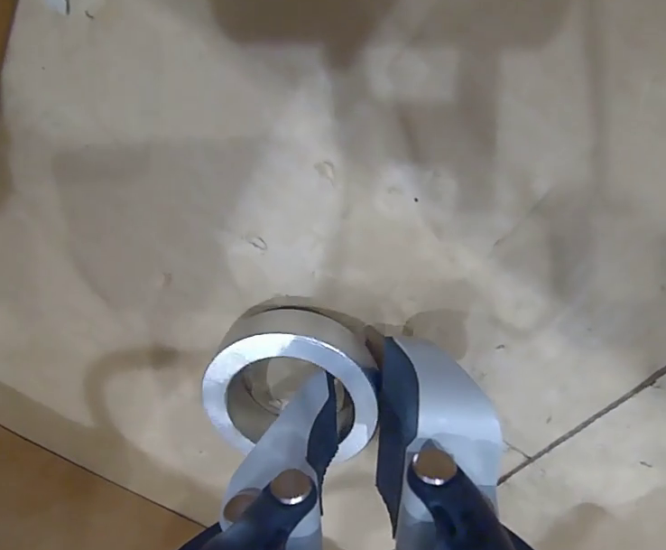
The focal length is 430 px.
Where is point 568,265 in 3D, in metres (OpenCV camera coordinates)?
(0.060, -0.002, 0.109)

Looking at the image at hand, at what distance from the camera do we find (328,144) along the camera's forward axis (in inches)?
4.22

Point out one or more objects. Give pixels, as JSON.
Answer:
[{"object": "metal ring", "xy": [216, 401]}]

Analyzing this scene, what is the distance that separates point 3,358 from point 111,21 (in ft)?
0.370

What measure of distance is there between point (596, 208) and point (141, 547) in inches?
7.29

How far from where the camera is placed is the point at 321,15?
97mm

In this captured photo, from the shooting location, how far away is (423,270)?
0.116m

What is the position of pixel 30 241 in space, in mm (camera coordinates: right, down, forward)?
(-84, -8, 130)

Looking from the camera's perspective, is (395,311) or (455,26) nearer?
(455,26)

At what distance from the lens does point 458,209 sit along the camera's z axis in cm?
10.8

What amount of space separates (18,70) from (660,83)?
143 millimetres

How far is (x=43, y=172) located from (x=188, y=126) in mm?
42

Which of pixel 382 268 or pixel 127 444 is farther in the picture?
pixel 127 444

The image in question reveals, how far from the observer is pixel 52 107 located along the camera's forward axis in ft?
0.374

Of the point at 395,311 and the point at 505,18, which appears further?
the point at 395,311

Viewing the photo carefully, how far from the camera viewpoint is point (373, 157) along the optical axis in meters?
0.107

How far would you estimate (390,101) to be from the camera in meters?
0.101

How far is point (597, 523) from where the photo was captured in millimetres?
140
